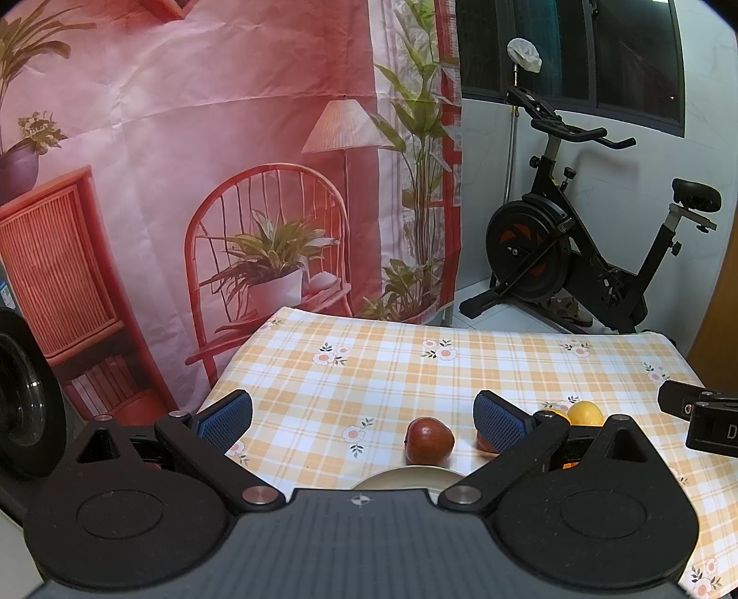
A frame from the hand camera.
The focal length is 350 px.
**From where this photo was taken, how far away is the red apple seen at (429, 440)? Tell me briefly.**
Approximately 375 mm.

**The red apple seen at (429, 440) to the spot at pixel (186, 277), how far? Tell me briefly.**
Straight line: 522 mm.

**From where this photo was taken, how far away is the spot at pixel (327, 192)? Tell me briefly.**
Roughly 757 mm.

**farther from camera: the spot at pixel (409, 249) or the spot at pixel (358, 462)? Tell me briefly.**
The spot at pixel (409, 249) is further.

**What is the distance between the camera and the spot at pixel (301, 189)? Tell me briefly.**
The spot at pixel (301, 189) sits about 707 mm away.

